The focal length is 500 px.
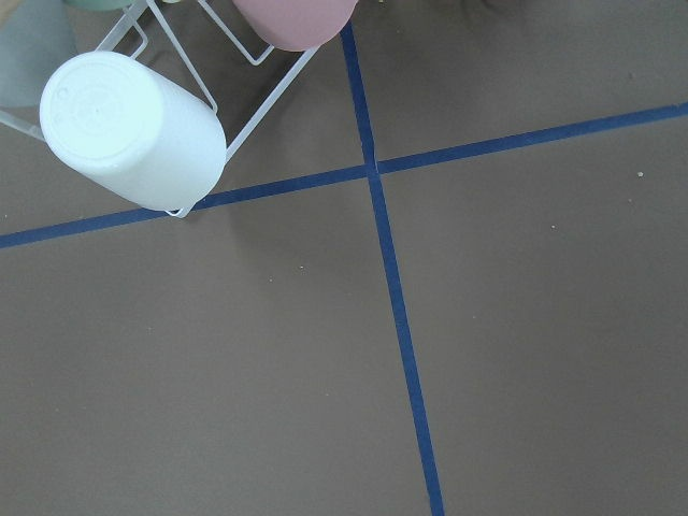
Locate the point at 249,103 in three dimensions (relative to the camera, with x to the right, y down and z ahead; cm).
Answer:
(-7.3, -12.2, 38.8)

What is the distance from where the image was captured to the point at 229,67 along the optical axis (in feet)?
1.275

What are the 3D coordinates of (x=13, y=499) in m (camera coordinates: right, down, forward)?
(-0.262, 0.189, 0.393)

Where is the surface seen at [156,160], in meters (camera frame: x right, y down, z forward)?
(-0.091, -0.048, 0.241)

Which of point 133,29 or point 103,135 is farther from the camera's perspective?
point 133,29

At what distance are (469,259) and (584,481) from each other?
18.9 centimetres

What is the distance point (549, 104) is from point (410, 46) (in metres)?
0.116

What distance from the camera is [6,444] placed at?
393 mm

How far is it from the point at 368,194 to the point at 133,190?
0.180 meters

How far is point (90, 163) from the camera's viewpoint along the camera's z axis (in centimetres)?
22.8

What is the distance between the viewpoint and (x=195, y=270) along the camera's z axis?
0.389 metres

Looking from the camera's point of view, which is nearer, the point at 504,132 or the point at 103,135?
the point at 103,135

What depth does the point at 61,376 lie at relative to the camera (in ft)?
1.286

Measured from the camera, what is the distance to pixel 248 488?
386 mm

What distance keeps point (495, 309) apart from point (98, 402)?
31.6cm

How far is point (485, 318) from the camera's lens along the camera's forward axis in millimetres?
381

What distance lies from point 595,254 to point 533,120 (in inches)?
4.39

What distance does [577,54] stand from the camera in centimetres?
38.1

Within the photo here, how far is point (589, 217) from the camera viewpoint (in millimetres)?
379

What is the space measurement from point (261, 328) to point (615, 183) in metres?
0.292
